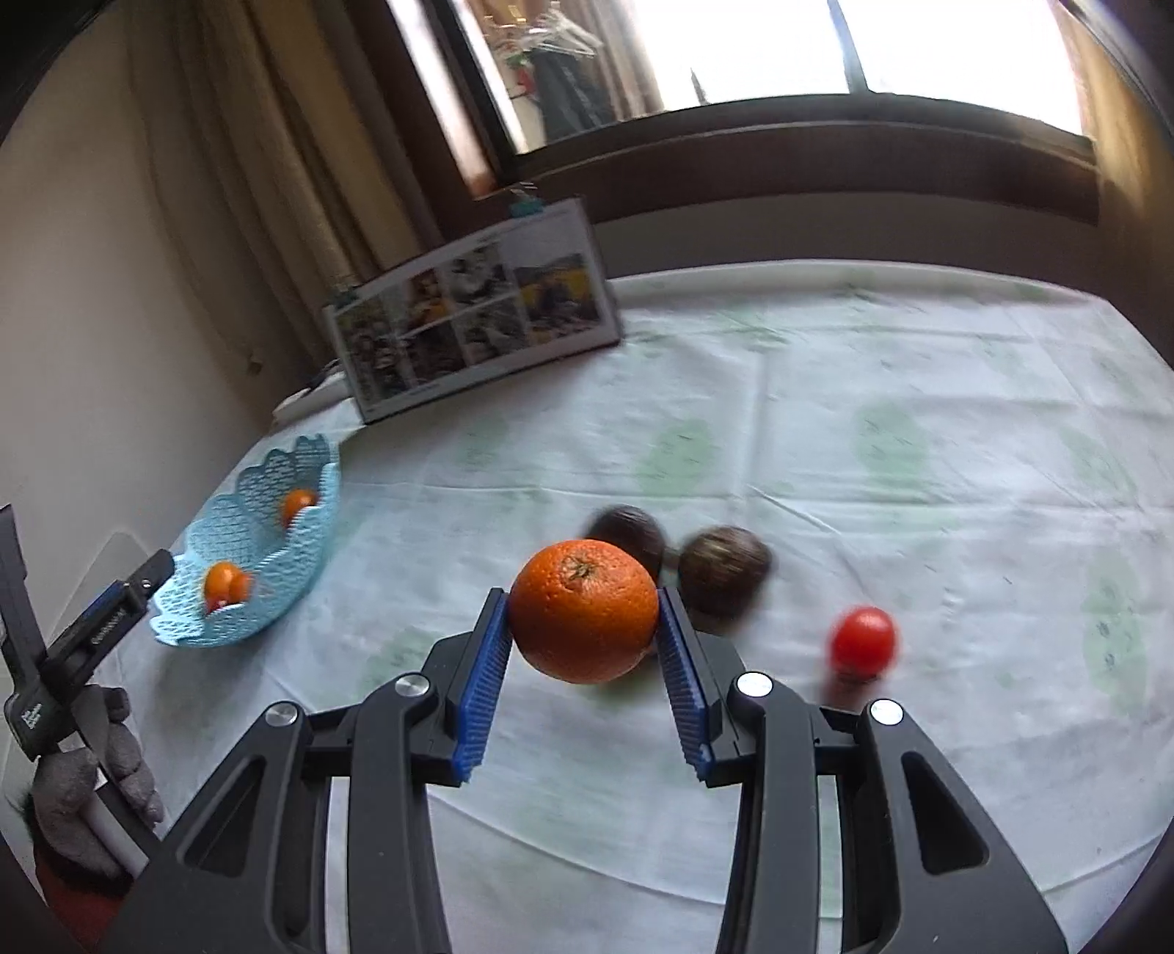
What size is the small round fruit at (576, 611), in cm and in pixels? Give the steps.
Real span ≈ 3.8 cm
Edge pixels: (508, 611), (658, 611)
Apparent span = 658 - 508 = 150 px
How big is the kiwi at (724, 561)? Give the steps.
Real span ≈ 3.7 cm
Edge pixels: (696, 610), (744, 529)
Apparent span = √((744 - 696)² + (610 - 529)²) = 94 px
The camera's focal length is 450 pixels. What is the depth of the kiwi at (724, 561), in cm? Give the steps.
Distance = focal length × real span / apparent span = 450 × 3.7 / 94 = 17.7 cm
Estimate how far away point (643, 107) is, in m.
0.672
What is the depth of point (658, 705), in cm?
15.1
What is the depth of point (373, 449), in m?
0.400
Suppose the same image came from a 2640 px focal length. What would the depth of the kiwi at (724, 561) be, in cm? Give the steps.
Distance = focal length × real span / apparent span = 2640 × 3.7 / 94 = 103.9 cm
